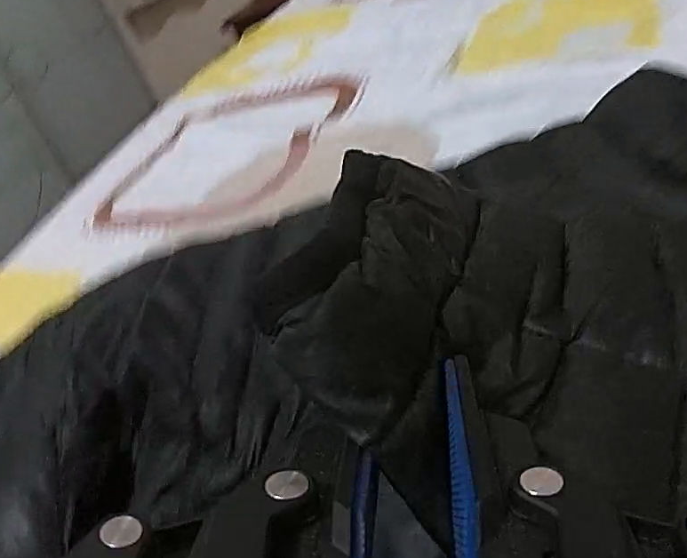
Prompt: How far is point (232,354) from me, looking through this camera in m? Number only.
Response: 0.231

Prompt: please estimate depth for point (189,94)
Measure in m. Number only.
Response: 0.684

Prompt: Camera-to-point (488,541) range in m? Number only.
Response: 0.068

Prompt: Compute the depth of point (37,36) in camera coordinates. Measure in m. Number only.
Response: 1.743

Prompt: Report the depth value at point (189,356). Measure in m. Number only.
Response: 0.234

Prompt: Which of point (168,284) and point (293,55) is the camera farther from?
Response: point (293,55)

